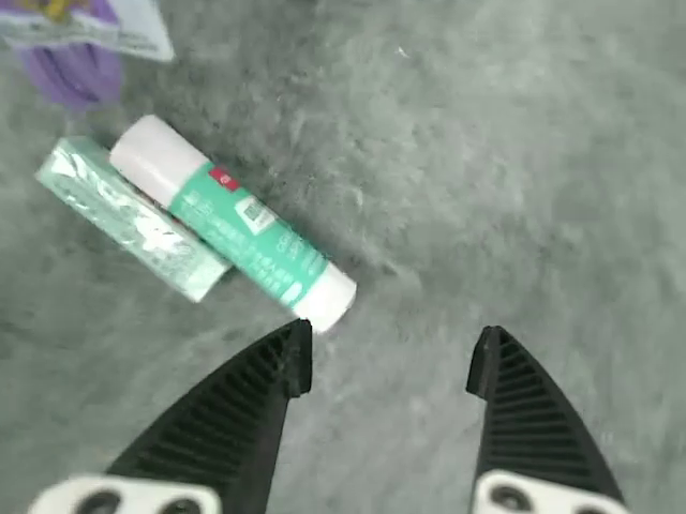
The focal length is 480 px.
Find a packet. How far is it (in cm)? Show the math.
Position in the image: (134, 229)
Endpoints: (52, 149), (216, 282)
Size in pixels = sqrt((216 - 52)^2 + (282 - 149)^2) = 211 px
Real size ≈ 5.9 cm
Depth = focal length * real size / size in pixels = 480 * 5.9 / 211 = 13.4 cm
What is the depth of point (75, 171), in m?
0.14
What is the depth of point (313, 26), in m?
0.15
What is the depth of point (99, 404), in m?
0.17
